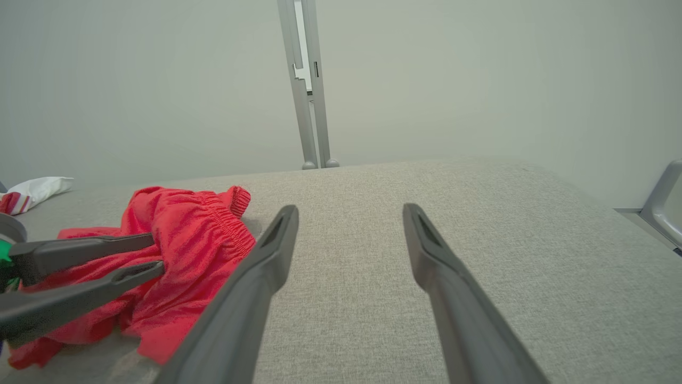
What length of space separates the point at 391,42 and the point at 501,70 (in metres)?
0.288

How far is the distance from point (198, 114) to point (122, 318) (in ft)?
2.020

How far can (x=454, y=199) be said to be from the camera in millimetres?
332

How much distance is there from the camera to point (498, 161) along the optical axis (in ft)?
1.436

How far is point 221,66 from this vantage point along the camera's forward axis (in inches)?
24.95

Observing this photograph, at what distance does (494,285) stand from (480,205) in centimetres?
12.7

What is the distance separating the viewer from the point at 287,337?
0.635 feet

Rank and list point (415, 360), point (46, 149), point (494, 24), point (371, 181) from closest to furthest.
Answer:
point (415, 360) < point (371, 181) < point (494, 24) < point (46, 149)

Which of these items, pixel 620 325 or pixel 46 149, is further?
pixel 46 149

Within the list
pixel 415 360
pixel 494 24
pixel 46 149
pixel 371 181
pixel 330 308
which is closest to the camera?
pixel 415 360

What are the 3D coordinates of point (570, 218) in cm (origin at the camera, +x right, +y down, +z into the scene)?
(26.2, 3.2, 29.1)

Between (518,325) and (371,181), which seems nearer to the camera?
(518,325)

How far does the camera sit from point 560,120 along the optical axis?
28.02 inches

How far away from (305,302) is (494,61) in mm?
720

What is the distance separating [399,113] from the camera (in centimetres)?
70.7

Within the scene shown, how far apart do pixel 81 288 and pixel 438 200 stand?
336mm

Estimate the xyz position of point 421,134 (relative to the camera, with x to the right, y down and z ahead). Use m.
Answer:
(0.229, -0.158, 0.737)

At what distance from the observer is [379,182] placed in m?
0.385

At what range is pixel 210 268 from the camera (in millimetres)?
198

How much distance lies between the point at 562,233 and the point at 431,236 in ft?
0.898

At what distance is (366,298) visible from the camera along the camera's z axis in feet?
0.712

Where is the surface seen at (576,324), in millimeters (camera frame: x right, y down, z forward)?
(177, 100, 188)

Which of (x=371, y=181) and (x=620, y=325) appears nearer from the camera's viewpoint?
(x=620, y=325)
